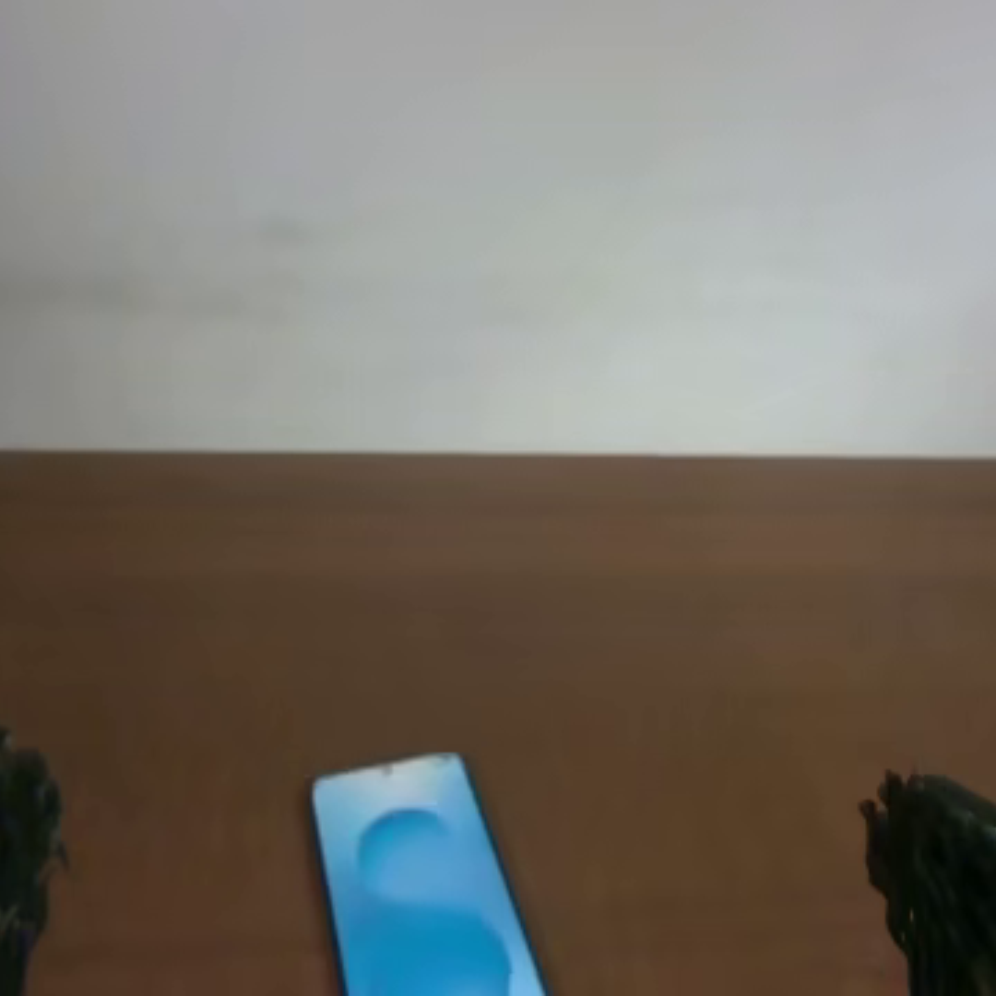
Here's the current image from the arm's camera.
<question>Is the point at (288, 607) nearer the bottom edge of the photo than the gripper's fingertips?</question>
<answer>no</answer>
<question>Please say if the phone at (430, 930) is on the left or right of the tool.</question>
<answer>left</answer>
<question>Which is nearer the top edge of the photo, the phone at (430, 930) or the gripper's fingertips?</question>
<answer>the gripper's fingertips</answer>
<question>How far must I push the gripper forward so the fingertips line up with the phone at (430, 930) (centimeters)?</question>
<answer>approximately 17.7 cm</answer>
